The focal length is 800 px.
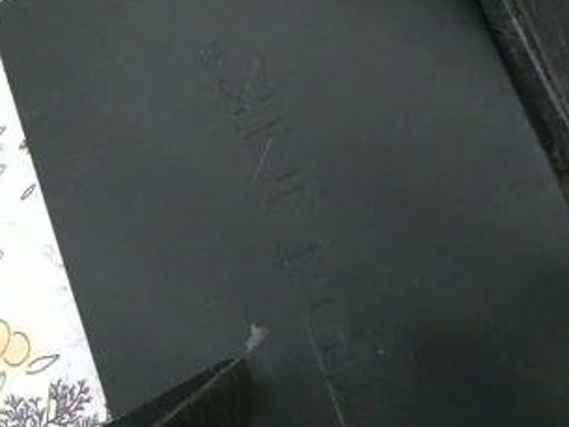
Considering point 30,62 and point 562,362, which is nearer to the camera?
point 562,362

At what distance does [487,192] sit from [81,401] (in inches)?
4.44

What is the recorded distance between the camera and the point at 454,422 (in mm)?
140

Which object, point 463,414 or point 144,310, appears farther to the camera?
point 144,310

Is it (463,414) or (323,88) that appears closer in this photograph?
(463,414)

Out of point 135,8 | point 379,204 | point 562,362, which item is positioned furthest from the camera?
point 135,8

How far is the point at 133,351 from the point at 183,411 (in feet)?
0.177

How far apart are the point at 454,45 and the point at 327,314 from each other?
0.186ft

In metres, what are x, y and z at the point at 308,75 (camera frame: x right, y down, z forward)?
(0.006, -0.027, 0.165)

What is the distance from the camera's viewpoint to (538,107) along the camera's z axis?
0.435 ft

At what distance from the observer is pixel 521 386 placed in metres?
0.136

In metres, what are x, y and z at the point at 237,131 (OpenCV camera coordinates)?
(-0.008, -0.016, 0.169)

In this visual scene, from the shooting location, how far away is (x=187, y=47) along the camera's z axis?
7.04 inches

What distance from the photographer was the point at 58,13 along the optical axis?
0.641 ft

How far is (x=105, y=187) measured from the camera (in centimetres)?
18.1

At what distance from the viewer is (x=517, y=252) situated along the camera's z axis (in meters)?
0.140

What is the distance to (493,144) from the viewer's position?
146 millimetres

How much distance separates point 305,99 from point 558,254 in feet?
0.194

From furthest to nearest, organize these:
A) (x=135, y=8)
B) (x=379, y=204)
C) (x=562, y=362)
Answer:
(x=135, y=8), (x=379, y=204), (x=562, y=362)

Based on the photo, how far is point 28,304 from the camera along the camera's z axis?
0.701 ft

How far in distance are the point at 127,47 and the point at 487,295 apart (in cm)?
9.5

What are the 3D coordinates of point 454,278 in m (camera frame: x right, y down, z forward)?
(0.031, 0.012, 0.144)
